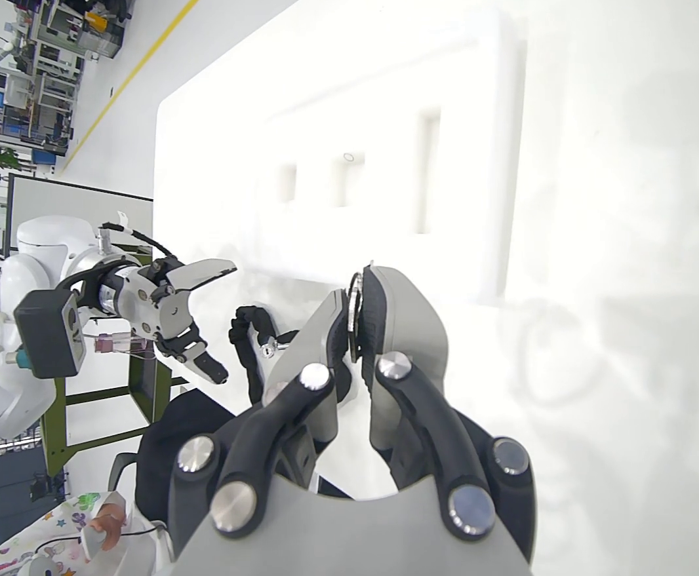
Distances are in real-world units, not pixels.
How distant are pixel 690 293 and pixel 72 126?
754.5 cm

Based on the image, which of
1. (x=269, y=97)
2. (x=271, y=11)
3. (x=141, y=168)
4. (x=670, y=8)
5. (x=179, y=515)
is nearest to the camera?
(x=179, y=515)

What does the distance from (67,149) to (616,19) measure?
7.563m

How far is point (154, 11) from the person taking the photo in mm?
2883

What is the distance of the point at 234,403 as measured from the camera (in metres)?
0.525

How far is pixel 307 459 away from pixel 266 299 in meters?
0.383

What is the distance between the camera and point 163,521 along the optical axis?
0.767 metres

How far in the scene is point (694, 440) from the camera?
158 mm

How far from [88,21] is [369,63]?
5.216 m

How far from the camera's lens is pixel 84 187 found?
169.0 cm

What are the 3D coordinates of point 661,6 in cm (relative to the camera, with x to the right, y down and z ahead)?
(18.8, -17.2, 15.8)

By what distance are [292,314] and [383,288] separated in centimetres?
32.0

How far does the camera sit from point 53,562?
0.627 meters

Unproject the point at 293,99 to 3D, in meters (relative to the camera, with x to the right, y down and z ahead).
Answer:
(-0.061, -0.199, 0.333)

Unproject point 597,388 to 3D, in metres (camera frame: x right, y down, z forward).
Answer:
(0.166, 0.068, 0.194)

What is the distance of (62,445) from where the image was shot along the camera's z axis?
100.4 cm

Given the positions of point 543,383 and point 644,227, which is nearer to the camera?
point 644,227

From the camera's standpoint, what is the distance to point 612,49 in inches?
7.05

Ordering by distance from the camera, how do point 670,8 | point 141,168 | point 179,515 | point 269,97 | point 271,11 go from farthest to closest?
point 141,168
point 271,11
point 269,97
point 670,8
point 179,515

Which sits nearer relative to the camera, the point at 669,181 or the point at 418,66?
the point at 669,181

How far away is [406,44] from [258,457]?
11.57 inches

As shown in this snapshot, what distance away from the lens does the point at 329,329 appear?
0.106 meters

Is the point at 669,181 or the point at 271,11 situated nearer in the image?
the point at 669,181
